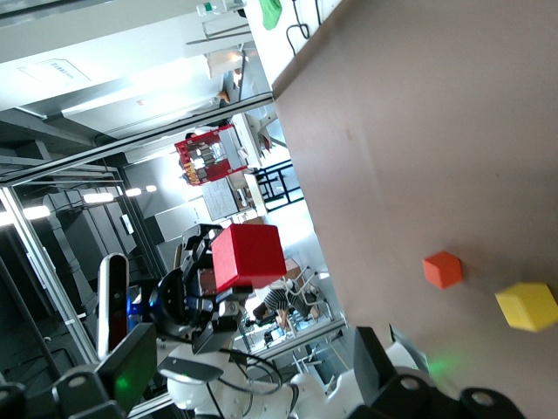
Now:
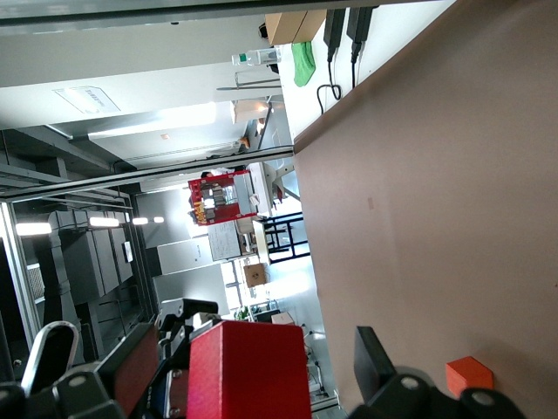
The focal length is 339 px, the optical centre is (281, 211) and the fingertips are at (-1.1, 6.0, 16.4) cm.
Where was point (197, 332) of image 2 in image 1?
[213, 239]
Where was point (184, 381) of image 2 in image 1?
[210, 275]
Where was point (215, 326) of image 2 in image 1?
[225, 230]
